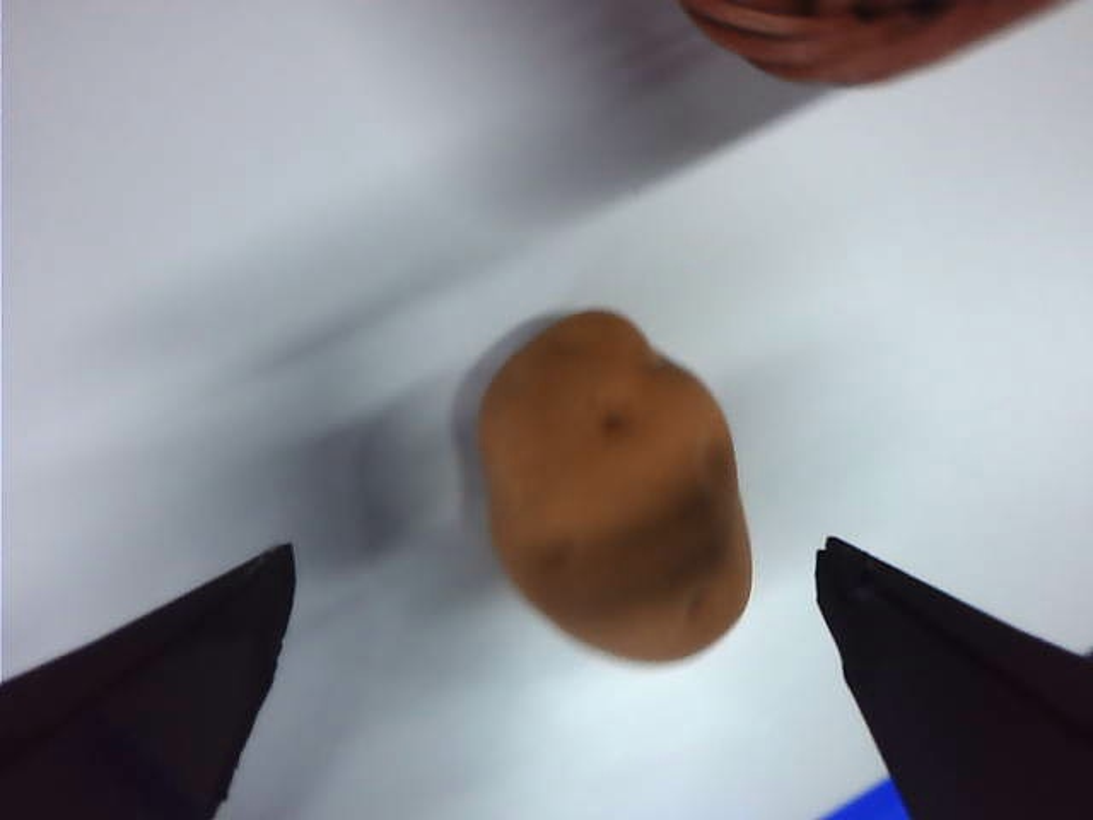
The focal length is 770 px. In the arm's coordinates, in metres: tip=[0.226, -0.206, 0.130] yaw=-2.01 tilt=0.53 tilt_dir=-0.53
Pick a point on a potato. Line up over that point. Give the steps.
Potato: pixel (613, 484)
Spot straight below the gripper: (543, 558)
Gap right in the image ≈ 0.017 m
Gap up in the image ≈ 0.019 m
Image right, in the arm's axes = (cos(yaw), sin(yaw)) = (cos(-2.01), sin(-2.01)) = (-0.425, -0.905)
Image up, in the arm's axes = (-sin(yaw), cos(yaw)) = (0.905, -0.425)
Move = gap right · image right + gap up · image up = 0.017 · (-0.425, -0.905) + 0.019 · (0.905, -0.425) = (0.010, -0.023) m
Goal = tip + move = (0.226, -0.206) + (0.010, -0.023) = (0.236, -0.229) m
Distance to move = √(0.010² + (-0.023)²) = 0.025 m
Lined up before moving (within 0.02 m)? 0.025 ≥ 0.02, so no
